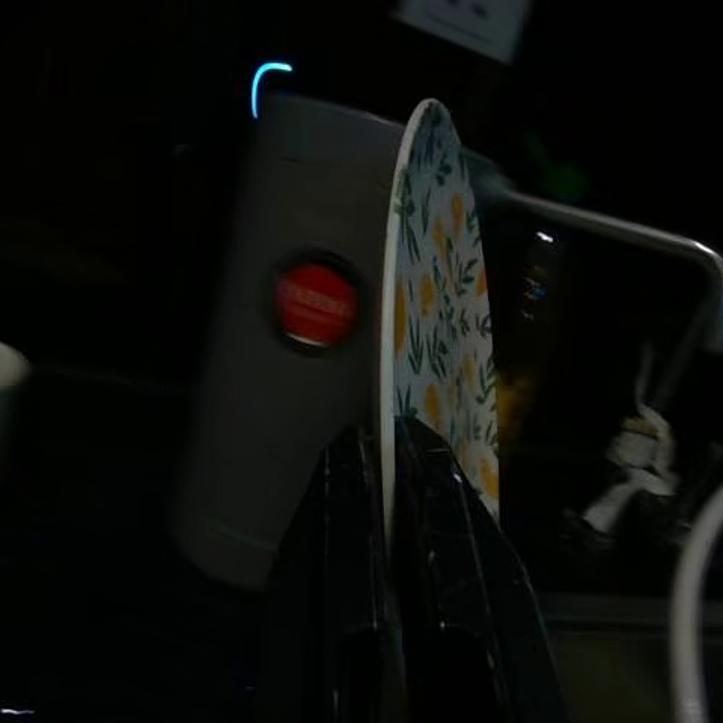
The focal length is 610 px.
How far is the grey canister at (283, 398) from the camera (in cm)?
28.5
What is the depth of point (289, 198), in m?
0.257
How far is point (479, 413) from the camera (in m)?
0.227
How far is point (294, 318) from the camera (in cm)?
26.6
